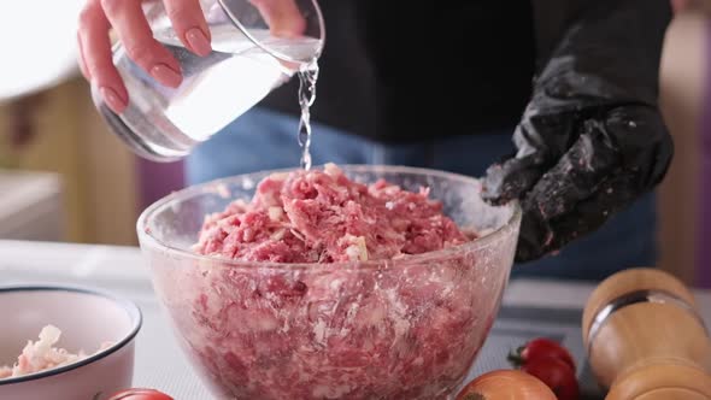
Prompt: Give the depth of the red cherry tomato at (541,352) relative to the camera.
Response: It's 76.2 cm away.

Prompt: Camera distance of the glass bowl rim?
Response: Roughly 66.5 cm.

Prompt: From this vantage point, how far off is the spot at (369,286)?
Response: About 66.9 cm.

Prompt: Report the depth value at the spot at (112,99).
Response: 79.5 cm.

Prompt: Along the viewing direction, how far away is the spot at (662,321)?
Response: It's about 72.6 cm away.

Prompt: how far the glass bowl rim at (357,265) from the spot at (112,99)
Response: ~21.1 cm

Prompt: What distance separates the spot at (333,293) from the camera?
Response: Close to 66.7 cm.

